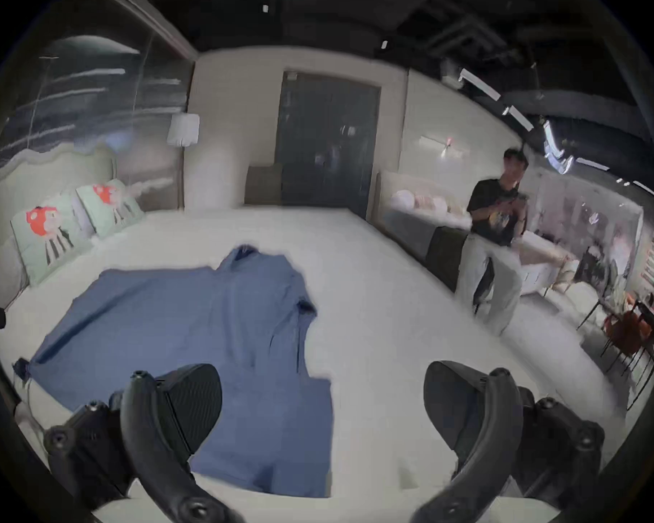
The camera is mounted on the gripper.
**Question:** Determine whether the spot at (418, 290) or the spot at (169, 326) is closer to the camera.
**Answer:** the spot at (169, 326)

**Question:** Determine whether the spot at (424, 298) or the spot at (498, 316) is closer to the camera.
**Answer:** the spot at (424, 298)

**Question:** Determine whether the spot at (363, 184) or the spot at (340, 281) is closer to the camera.
**Answer:** the spot at (340, 281)

**Question:** Quick one: depth of the spot at (376, 286)? (Unit: inches)
**Answer:** 20.1 in

**Question:** Measure how far the spot at (363, 184) and the spot at (376, 286) are from each other. (Unit: inches)
**Answer:** 109.1 in

